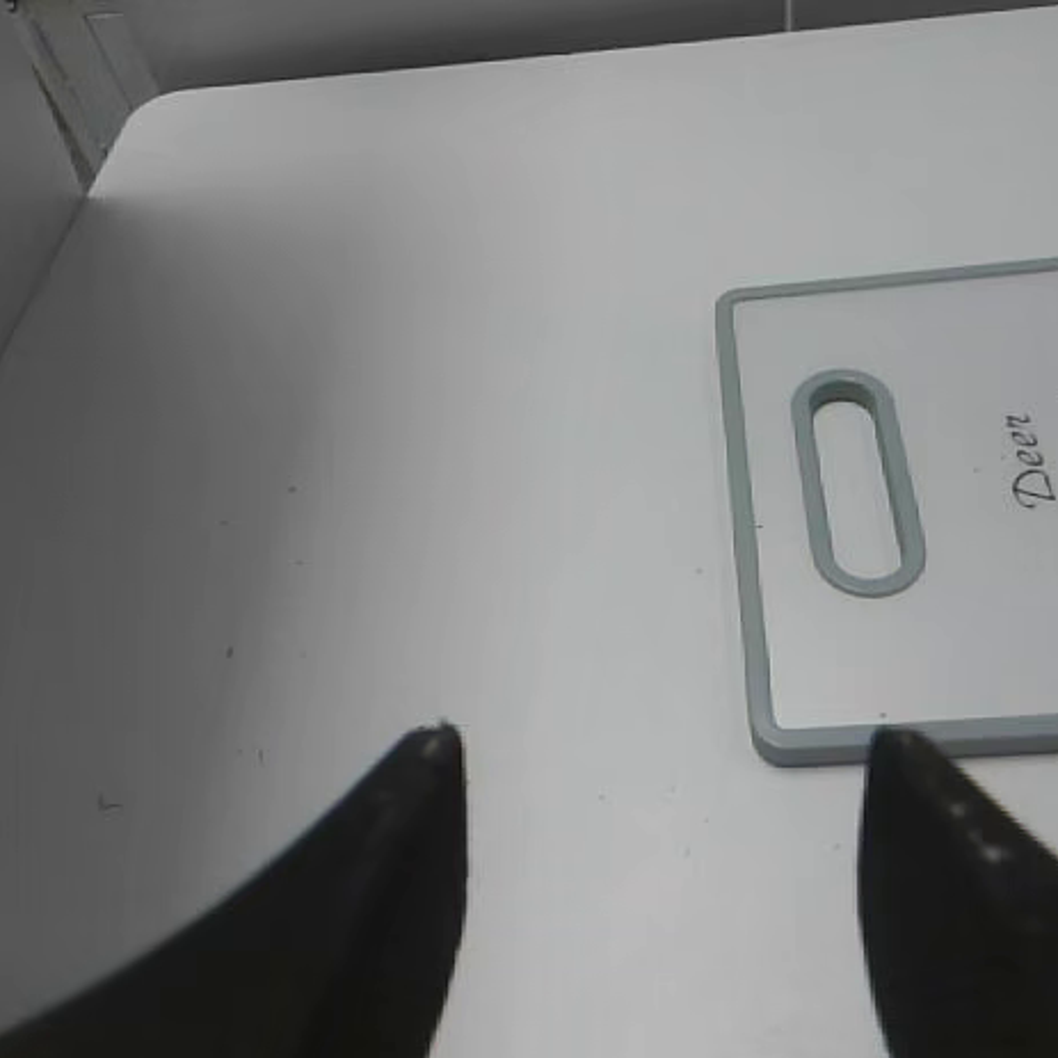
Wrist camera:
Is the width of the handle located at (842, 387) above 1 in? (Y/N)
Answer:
Y
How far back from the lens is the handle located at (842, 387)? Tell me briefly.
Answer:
Depth: 17.8 in.
